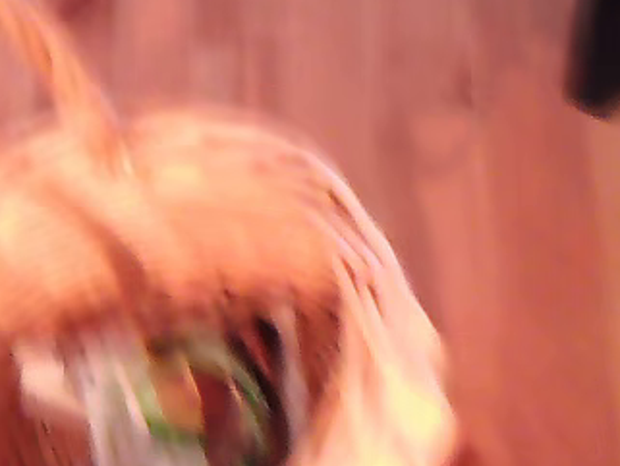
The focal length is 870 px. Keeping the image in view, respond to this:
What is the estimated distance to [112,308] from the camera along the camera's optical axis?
1.204 ft

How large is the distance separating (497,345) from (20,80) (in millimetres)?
284

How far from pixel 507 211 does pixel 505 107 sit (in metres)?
0.05

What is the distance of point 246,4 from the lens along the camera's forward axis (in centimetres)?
45.8

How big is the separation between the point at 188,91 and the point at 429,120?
0.12 meters

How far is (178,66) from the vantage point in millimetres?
451

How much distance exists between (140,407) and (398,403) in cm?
12.4

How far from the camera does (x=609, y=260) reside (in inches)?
14.72

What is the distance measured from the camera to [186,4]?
46.5 centimetres

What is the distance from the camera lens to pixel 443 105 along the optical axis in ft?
1.36

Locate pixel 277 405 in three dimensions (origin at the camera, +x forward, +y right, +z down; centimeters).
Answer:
(33.9, -1.3, 6.7)

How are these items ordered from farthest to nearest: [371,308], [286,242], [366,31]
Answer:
[366,31]
[286,242]
[371,308]

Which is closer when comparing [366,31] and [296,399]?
[296,399]

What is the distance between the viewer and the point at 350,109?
1.389 feet

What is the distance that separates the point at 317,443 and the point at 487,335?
145 mm

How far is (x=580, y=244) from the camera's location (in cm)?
37.8

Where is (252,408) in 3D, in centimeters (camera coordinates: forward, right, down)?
(33.9, -2.3, 6.9)

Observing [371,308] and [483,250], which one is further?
[483,250]

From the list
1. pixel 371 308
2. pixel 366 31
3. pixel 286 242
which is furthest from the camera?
pixel 366 31

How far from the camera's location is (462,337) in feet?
1.22

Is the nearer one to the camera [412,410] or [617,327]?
[412,410]

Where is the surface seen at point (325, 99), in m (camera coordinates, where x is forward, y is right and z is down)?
(0.428, 0.007, -0.063)

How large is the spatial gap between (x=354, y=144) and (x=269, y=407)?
0.14 meters
